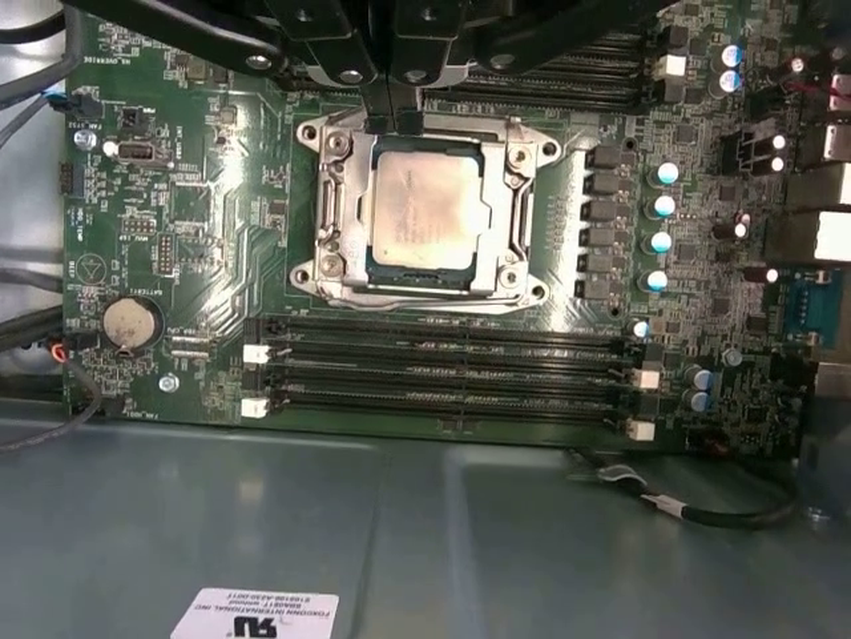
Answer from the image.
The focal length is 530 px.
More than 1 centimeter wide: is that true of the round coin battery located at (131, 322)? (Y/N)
Y

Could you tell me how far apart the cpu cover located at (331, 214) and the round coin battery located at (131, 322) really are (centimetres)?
Around 8.9 centimeters

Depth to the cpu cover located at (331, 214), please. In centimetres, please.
Around 20.1 centimeters

